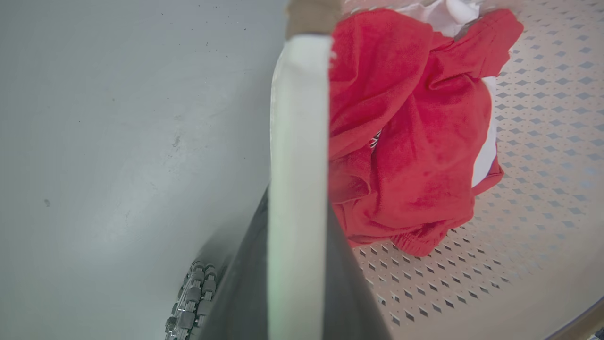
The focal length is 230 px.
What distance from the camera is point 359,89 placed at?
173 millimetres

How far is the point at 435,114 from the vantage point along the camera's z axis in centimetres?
17.8
